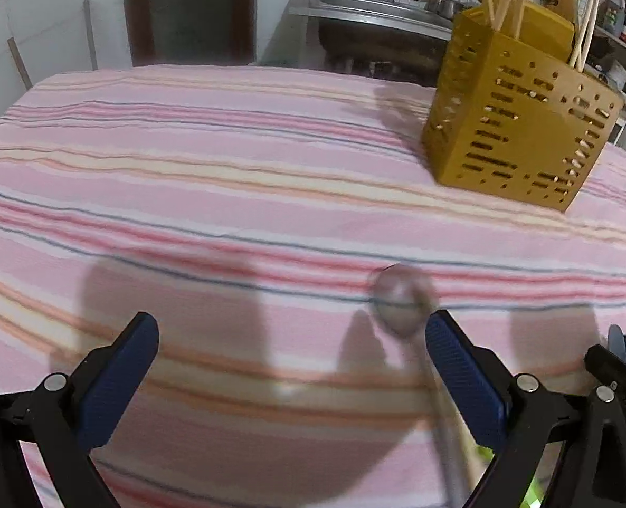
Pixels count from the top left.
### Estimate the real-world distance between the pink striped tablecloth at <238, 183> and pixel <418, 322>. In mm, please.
about 142 mm

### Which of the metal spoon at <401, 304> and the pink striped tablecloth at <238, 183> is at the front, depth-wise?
the metal spoon

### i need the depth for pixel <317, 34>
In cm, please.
about 87 cm

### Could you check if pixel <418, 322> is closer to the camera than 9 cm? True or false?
false

